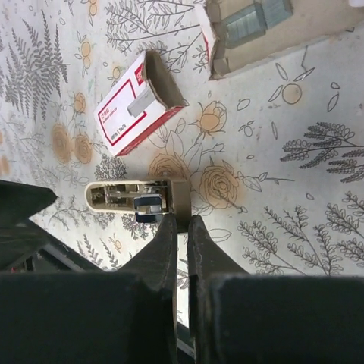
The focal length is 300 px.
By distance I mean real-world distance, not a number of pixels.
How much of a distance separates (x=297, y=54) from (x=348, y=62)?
22 mm

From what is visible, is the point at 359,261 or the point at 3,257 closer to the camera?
the point at 359,261

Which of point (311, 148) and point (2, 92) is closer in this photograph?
point (311, 148)

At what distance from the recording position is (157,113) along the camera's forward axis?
17.6 cm

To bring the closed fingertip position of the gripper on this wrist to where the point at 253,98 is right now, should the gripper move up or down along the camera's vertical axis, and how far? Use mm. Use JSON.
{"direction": "up", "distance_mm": 62}

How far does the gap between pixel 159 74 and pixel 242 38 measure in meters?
0.06

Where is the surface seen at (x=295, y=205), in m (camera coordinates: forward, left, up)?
(0.145, -0.056, -0.011)

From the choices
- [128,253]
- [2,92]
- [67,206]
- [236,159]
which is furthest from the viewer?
[2,92]

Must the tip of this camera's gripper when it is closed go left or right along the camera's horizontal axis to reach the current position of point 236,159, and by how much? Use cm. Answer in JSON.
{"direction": "right", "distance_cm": 2.9}

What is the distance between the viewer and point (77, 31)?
23.8 centimetres

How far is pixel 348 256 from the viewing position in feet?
0.43

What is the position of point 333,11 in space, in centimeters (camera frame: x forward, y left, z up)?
(11.5, -5.9, 6.7)

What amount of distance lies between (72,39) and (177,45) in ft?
0.39

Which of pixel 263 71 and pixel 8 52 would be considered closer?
pixel 263 71

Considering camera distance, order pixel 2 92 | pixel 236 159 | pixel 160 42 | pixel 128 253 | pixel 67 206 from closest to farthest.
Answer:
pixel 236 159
pixel 160 42
pixel 128 253
pixel 67 206
pixel 2 92

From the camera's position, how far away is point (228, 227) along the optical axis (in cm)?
17.5

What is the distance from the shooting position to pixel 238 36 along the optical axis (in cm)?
14.2

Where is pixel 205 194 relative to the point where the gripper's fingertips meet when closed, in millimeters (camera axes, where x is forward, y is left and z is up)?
(33, -13, 13)

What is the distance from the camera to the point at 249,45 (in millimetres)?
139

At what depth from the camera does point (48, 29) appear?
0.27 meters

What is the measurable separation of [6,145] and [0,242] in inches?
9.98

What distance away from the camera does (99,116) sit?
0.21 meters

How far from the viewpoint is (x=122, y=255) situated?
0.26 meters

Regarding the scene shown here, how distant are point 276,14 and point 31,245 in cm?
19.1

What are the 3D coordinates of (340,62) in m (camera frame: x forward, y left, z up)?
(0.120, -0.065, 0.049)

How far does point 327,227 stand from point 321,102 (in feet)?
0.19

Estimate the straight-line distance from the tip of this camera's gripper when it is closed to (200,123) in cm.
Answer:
6.1
